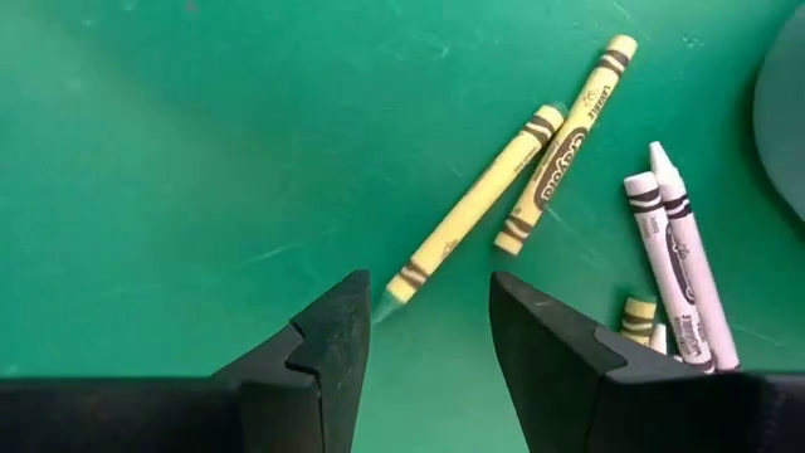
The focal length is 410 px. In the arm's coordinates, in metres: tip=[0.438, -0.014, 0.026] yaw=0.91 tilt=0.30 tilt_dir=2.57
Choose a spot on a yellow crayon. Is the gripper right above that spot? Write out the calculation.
Yellow crayon: at (601, 82)
Spot straight below the gripper: (435, 277)
Gap right in the image ≈ 0.052 m
Gap up in the image ≈ 0.062 m
Image right, in the arm's axes = (cos(yaw), sin(yaw)) = (cos(0.91), sin(0.91)) = (0.614, 0.790)
Image up, in the arm's axes = (-sin(yaw), cos(yaw)) = (-0.790, 0.614)
Move = gap right × image right + gap up × image up = 0.052 × (0.614, 0.790) + 0.062 × (-0.790, 0.614) = (-0.017, 0.079) m
Target = tip + move = (0.438, -0.014) + (-0.017, 0.079) = (0.421, 0.065) m
Length of the move = √((-0.017)² + 0.079²) = 0.081 m
Lined up (within 0.02 m)? 0.081 ≥ 0.02, so no
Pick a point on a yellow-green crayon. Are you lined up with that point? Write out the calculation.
Yellow-green crayon: at (638, 310)
Spot straight below the gripper: (435, 277)
Gap right in the image ≈ 0.067 m
Gap up in the image ≈ -0.011 m
Image right, in the arm's axes = (cos(yaw), sin(yaw)) = (cos(0.91), sin(0.91)) = (0.614, 0.790)
Image up, in the arm's axes = (-sin(yaw), cos(yaw)) = (-0.790, 0.614)
Move = gap right × image right + gap up × image up = 0.067 × (0.614, 0.790) + (-0.011) × (-0.790, 0.614) = (0.050, 0.046) m
Target = tip + move = (0.438, -0.014) + (0.050, 0.046) = (0.488, 0.032) m
Length of the move = √(0.050² + 0.046²) = 0.068 m
Lined up (within 0.02 m)? 0.068 ≥ 0.02, so no
